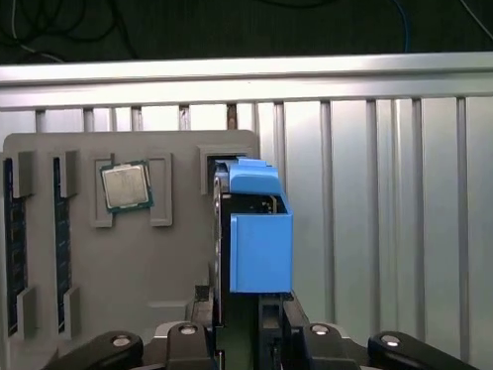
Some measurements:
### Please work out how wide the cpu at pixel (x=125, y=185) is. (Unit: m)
0.037 meters

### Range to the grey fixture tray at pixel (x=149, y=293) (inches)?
12.7 inches

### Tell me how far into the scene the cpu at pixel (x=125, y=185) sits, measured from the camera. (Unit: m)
0.308 meters

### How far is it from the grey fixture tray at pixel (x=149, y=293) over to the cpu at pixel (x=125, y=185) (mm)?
93 millimeters

